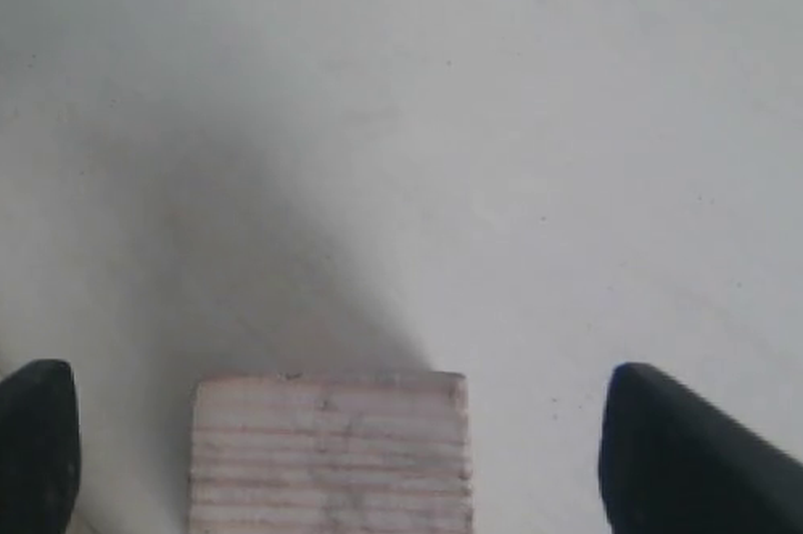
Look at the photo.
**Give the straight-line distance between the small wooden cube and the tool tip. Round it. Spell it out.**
One inch

